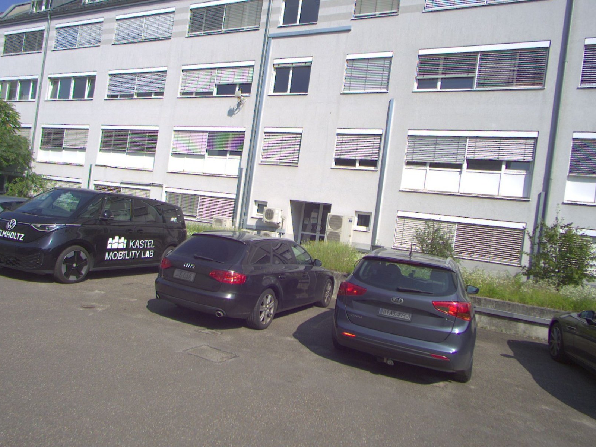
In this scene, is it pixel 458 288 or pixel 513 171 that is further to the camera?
pixel 513 171

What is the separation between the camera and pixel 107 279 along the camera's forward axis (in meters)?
7.99

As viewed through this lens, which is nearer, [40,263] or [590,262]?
[40,263]

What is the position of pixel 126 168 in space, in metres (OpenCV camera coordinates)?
(-9.38, -2.90, 19.77)

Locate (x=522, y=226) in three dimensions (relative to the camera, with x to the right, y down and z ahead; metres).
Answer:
(7.74, 0.10, 13.09)

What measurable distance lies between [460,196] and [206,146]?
11585 millimetres

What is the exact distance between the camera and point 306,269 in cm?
714

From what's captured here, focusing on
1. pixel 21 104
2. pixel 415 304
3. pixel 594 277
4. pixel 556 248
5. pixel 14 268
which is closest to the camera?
pixel 415 304

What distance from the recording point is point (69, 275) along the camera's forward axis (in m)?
6.96

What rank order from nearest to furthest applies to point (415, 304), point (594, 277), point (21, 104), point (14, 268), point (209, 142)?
point (415, 304) < point (14, 268) < point (594, 277) < point (209, 142) < point (21, 104)

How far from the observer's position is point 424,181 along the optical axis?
569 inches

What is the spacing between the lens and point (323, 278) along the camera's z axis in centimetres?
793

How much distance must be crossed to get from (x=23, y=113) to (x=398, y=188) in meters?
24.0

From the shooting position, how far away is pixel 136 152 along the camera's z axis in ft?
64.2

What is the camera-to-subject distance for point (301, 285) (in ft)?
22.9

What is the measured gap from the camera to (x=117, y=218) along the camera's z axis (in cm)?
837

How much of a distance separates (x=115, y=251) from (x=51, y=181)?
58.5 ft

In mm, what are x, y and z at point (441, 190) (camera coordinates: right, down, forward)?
(5404, -1194, 14213)

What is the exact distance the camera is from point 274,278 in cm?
596

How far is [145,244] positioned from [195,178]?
31.8 ft

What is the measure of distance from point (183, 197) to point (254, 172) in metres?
4.15

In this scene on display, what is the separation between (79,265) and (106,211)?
48.4 inches

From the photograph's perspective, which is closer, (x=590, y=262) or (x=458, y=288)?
(x=458, y=288)
